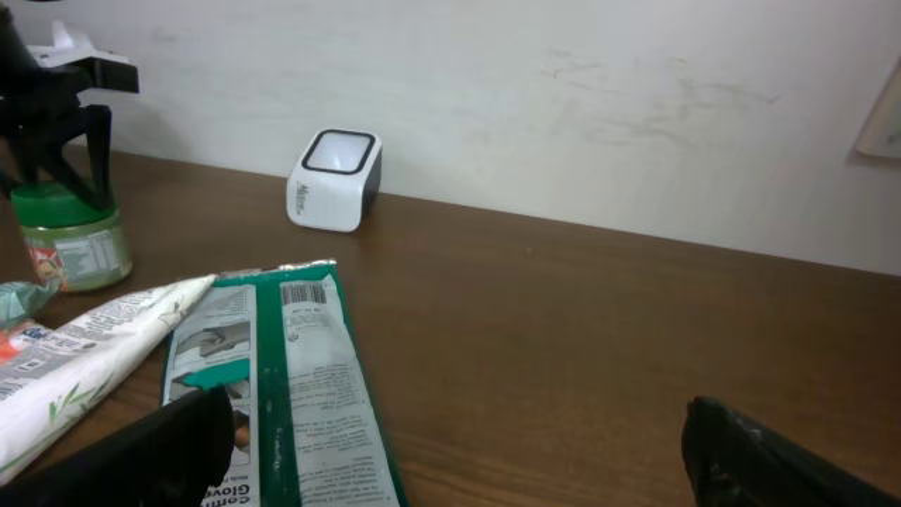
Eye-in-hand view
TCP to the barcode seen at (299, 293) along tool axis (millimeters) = 275
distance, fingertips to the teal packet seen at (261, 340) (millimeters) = 286
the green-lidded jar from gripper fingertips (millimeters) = 415
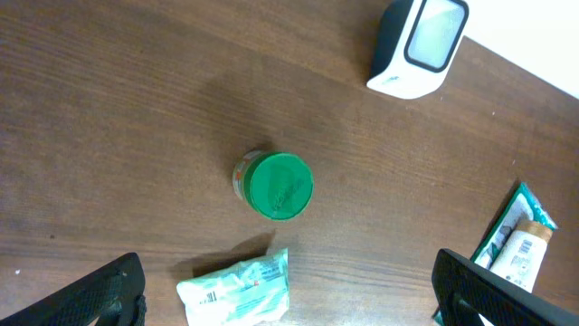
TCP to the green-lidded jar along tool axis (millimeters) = 174
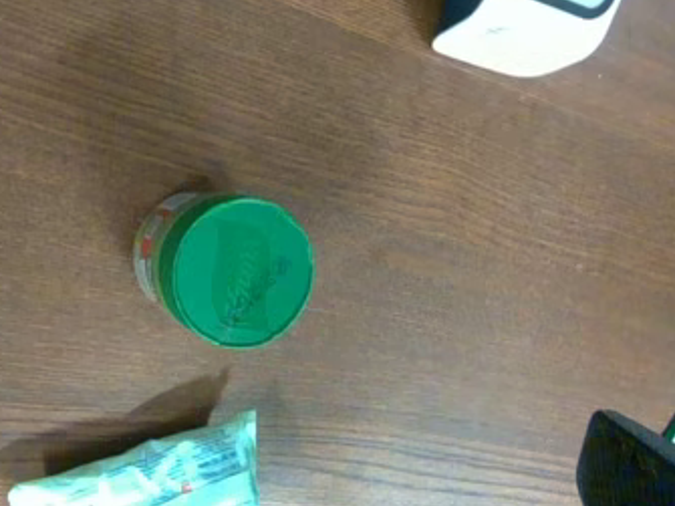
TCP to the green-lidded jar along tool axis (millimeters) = 173
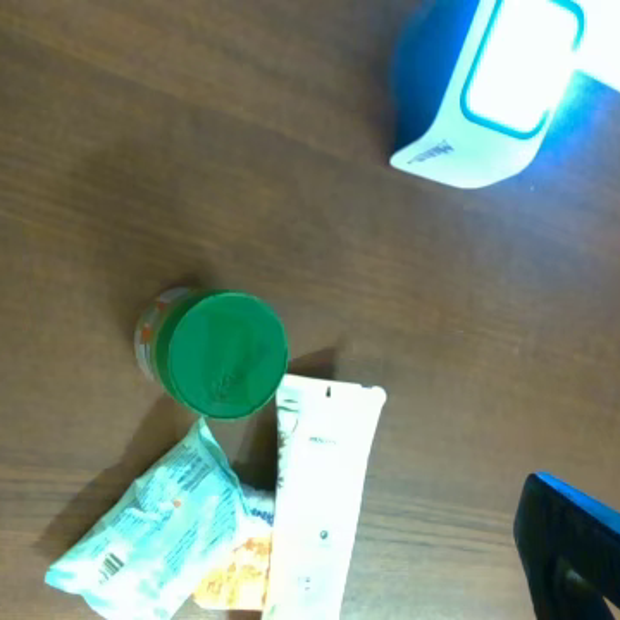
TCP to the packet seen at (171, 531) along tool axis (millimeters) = 169
